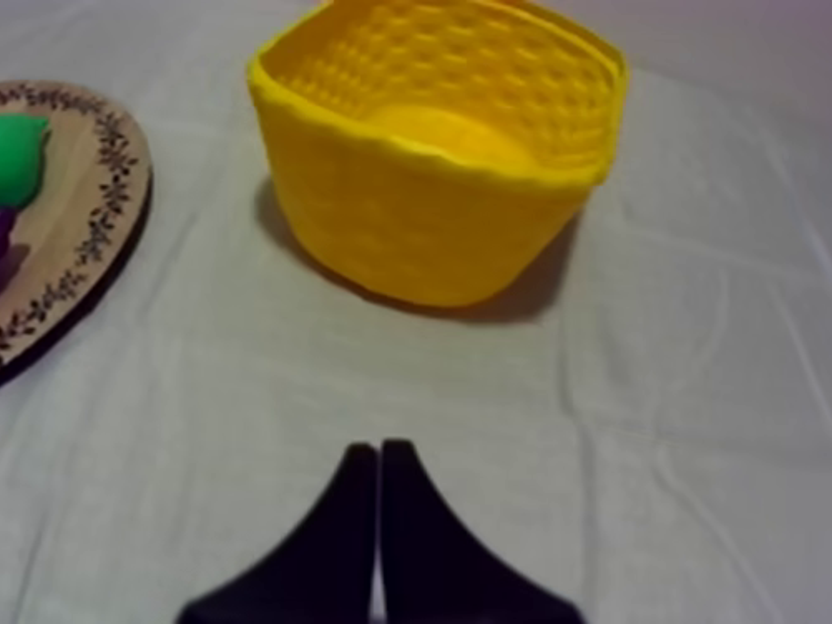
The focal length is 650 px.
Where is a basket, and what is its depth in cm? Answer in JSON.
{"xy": [439, 103], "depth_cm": 45.4}
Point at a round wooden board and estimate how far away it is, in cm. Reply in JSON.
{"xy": [78, 224], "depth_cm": 33.2}
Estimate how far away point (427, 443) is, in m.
0.29
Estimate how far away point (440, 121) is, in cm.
45.3
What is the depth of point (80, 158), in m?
0.37
